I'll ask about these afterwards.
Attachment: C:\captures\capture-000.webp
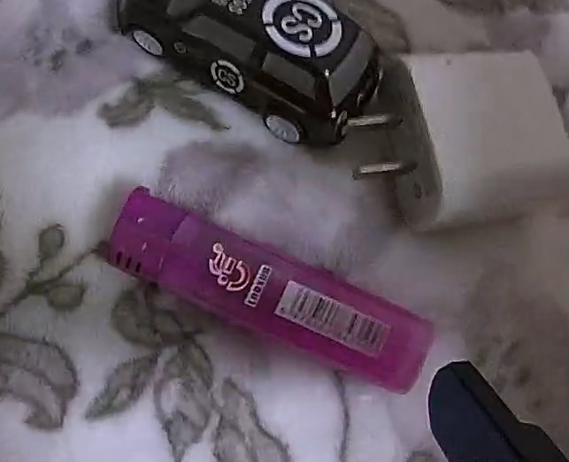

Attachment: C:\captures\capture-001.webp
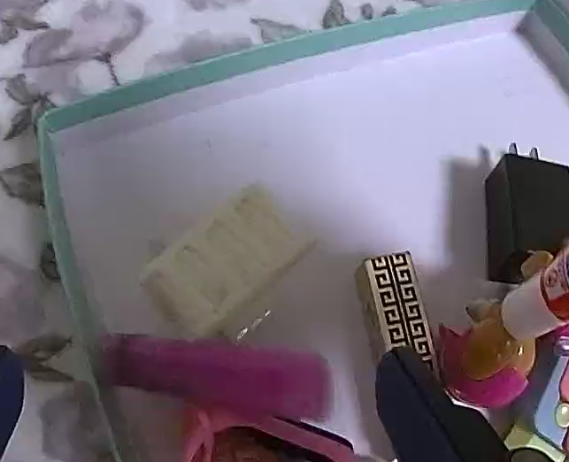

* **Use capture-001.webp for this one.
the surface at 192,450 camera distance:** 154 mm.
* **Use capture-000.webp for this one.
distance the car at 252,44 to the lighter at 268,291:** 57 mm.
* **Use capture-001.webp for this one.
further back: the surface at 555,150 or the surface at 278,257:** The surface at 555,150.
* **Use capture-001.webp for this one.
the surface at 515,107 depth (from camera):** 276 mm.
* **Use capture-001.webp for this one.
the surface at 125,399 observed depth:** 193 mm.
